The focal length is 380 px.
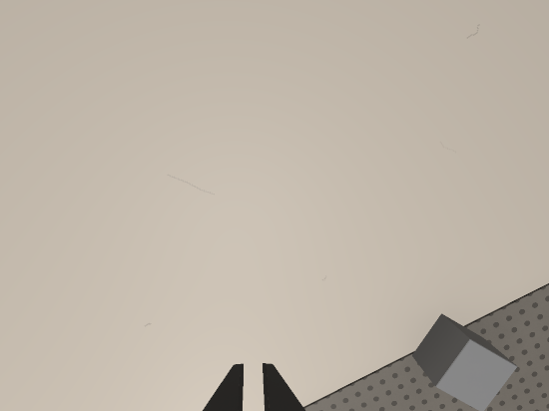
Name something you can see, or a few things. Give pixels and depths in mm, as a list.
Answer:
- block (463, 363): 190 mm

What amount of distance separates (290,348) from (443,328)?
0.084m

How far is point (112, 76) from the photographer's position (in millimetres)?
190

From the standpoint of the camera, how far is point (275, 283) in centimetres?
21.1

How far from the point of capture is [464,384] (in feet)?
0.628

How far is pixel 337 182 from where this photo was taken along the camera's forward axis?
0.204 m

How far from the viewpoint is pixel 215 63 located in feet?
0.630

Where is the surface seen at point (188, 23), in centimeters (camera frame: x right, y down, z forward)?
(-4.2, -8.9, 18.8)

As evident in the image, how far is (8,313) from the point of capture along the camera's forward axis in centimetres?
20.6

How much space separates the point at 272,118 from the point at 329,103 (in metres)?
0.030

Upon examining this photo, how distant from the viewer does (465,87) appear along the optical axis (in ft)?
0.657

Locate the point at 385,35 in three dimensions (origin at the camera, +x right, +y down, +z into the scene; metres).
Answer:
(0.055, -0.084, 0.194)

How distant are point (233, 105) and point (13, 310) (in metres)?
0.163

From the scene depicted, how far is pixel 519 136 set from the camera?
20.6 cm

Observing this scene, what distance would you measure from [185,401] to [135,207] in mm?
116
